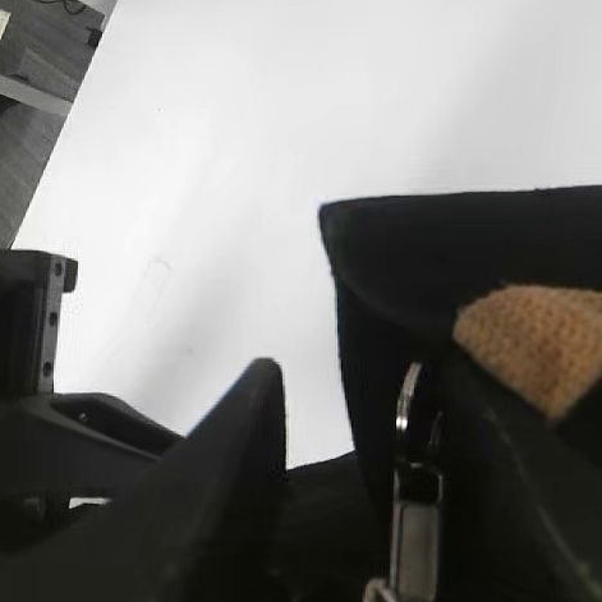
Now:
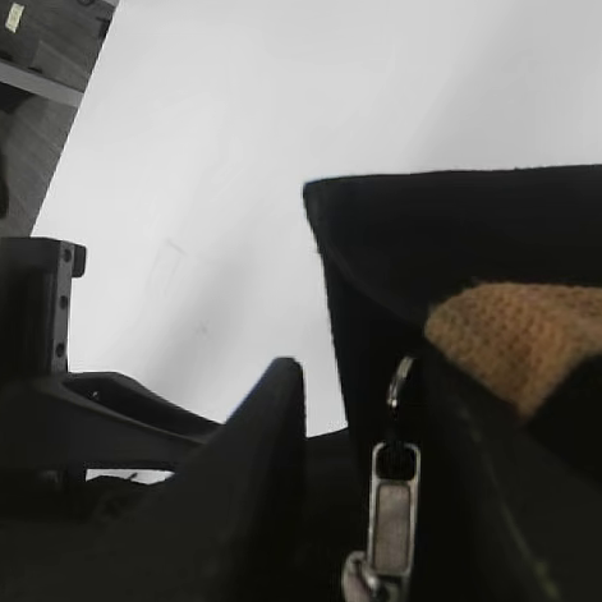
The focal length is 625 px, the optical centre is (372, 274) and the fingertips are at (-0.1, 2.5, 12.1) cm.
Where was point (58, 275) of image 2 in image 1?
[48, 290]
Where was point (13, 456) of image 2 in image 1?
out of view
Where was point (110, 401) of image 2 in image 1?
[99, 424]
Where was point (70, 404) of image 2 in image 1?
[58, 427]
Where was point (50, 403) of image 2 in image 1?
[38, 426]
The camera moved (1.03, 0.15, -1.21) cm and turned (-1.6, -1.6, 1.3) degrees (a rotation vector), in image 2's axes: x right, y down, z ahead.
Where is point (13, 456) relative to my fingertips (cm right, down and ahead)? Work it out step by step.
Match in image 1: out of view, so can't triangulate
Depth by eye ≈ 18.8 cm
Right of the camera = (x - centre x) * depth / focal length = (13 - 372) * 18.8 / 625 = -10.8 cm
Down from the camera = (y - centre y) * depth / focal length = (456 - 274) * 18.8 / 625 = 5.5 cm
Offset = (right, down, depth) - fingertips = (-10.8, 5.5, 18.8) - (-0.1, 2.5, 12.1) = (-10.7, 3.0, 6.7) cm
Between the fingers? no
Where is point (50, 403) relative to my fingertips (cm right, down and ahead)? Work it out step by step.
Match in image 1: (38, 426)
Lens distortion: small
With the camera's turn undone = (38, 426) rotated by (1.6, 1.6, -1.3) degrees = (65, 413)
Shift in x = 65 - 50 = 15 px
Pixels from centre = 65 - 372 = -307 px
Depth = (focal length * move right - pixels from centre * move ahead) / shift = (625 * 1.03 - (-307) * (-1.21)) / 15 = (643.75 - 371.47) / 15 = 272.28 / 15 = 18.2 cm
Right of the camera = (x - centre x) * depth / focal length = (50 - 372) * 18.2 / 625 = -9.4 cm
Down from the camera = (y - centre y) * depth / focal length = (403 - 274) * 18.2 / 625 = 3.8 cm
Offset = (right, down, depth) - fingertips = (-9.4, 3.8, 18.2) - (-0.1, 2.5, 12.1) = (-9.3, 1.3, 6.1) cm
Between the fingers? no
